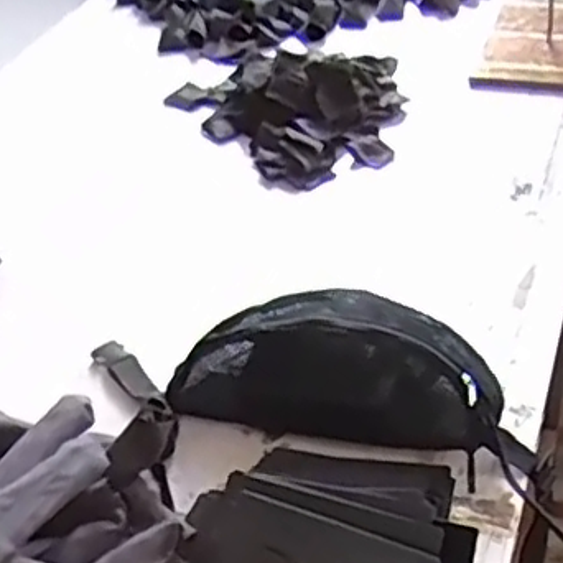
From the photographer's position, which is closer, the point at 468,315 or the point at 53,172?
the point at 468,315

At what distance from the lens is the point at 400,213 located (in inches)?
41.61

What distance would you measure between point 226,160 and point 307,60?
0.181m

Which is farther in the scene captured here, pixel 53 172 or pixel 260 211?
pixel 53 172

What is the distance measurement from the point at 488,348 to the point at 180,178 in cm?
52.3

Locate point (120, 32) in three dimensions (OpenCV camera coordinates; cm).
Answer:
(-24.8, -38.6, 152.2)

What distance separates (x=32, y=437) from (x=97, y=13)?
1.057m

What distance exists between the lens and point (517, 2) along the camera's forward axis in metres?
1.407

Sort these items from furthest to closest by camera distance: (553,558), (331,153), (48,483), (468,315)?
(553,558)
(331,153)
(468,315)
(48,483)

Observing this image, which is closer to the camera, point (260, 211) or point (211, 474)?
point (211, 474)

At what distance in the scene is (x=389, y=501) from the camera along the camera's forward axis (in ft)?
2.048

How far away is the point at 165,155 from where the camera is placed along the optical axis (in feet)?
4.171

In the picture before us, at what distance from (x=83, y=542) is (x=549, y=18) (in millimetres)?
1020

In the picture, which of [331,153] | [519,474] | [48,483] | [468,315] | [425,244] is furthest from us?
[331,153]

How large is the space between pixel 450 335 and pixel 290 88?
0.488 metres

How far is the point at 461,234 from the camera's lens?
1.011m

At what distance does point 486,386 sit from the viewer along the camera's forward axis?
73.2 cm

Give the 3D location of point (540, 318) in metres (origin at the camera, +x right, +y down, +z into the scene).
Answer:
(0.246, 0.034, 0.856)

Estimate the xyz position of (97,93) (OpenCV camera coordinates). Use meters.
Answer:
(-0.269, -0.275, 1.431)

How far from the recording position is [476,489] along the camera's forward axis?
0.702m

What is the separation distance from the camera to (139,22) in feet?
4.994

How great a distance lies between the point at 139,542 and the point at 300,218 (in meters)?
0.507

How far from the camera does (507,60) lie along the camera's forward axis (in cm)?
129.8
